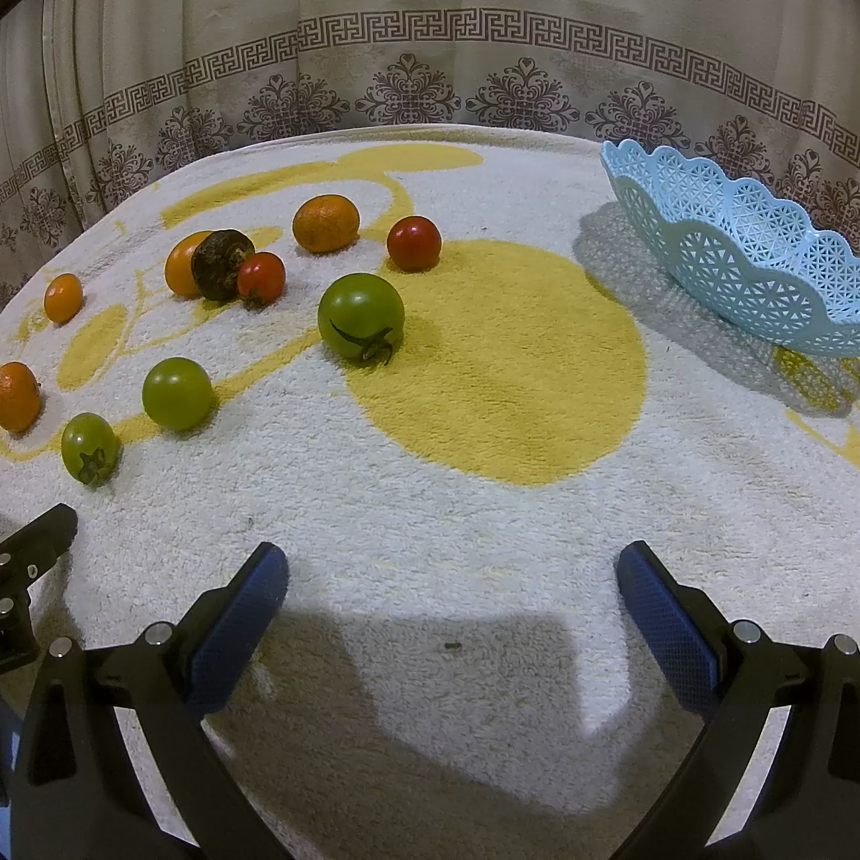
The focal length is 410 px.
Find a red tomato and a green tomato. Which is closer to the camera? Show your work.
Red tomato: pixel (414, 243), depth ≈ 18.9 cm
Green tomato: pixel (359, 311), depth ≈ 14.2 cm
Depths: 14.2 < 18.9
Closer: green tomato
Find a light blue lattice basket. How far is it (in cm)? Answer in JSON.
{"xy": [756, 285], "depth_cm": 11.2}
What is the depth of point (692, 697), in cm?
5.8
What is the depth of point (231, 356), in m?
0.164
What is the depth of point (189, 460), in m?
0.131
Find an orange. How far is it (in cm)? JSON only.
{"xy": [326, 222], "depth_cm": 20.0}
